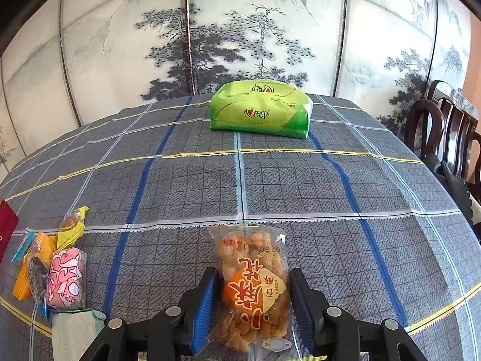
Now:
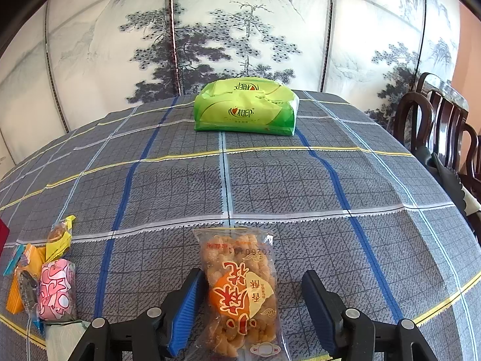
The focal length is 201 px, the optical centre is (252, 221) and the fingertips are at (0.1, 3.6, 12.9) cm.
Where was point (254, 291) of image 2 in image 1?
[268, 286]
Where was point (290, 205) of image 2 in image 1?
[303, 206]
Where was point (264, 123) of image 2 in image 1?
[278, 125]
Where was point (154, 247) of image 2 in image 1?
[168, 243]
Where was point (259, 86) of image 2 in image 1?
[274, 88]
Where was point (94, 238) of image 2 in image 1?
[107, 230]
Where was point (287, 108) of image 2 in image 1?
[301, 111]
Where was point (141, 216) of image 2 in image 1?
[156, 212]
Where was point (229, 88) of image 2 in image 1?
[245, 89]
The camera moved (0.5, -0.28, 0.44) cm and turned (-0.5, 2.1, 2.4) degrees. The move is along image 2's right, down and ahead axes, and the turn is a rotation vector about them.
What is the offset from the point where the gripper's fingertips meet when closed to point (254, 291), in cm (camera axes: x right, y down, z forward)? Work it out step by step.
Match in image 1: (268, 286)
Lens distortion: small
Without the rotation = (268, 286) rotated by (0.5, -2.1, -2.4) degrees = (263, 283)
Disparity in x = 263 - 254 = 9 px, too small to triangulate
Estimated depth ≈ 10.1 cm
Right of the camera = (x - centre x) * depth / focal length = (254 - 252) * 10.1 / 201 = 0.1 cm
Down from the camera = (y - centre y) * depth / focal length = (291 - 221) * 10.1 / 201 = 3.5 cm
Offset = (right, down, depth) - fingertips = (0.1, 3.5, 10.1) - (0.1, 3.6, 12.9) = (0.0, -0.1, -2.8) cm
Between the fingers? maybe
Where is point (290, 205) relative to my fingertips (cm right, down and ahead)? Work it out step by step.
Match in image 1: (303, 206)
Lens distortion: small
Without the rotation = (303, 206) rotated by (0.5, -2.1, -2.4) degrees = (295, 202)
Disparity in x = 295 - 290 = 5 px, too small to triangulate
Estimated depth ≈ 16.5 cm
Right of the camera = (x - centre x) * depth / focal length = (290 - 252) * 16.5 / 201 = 3.1 cm
Down from the camera = (y - centre y) * depth / focal length = (205 - 221) * 16.5 / 201 = -1.3 cm
Offset = (right, down, depth) - fingertips = (3.1, -1.3, 16.5) - (0.1, 3.6, 12.9) = (3.0, -4.9, 3.6) cm
Between the fingers? no
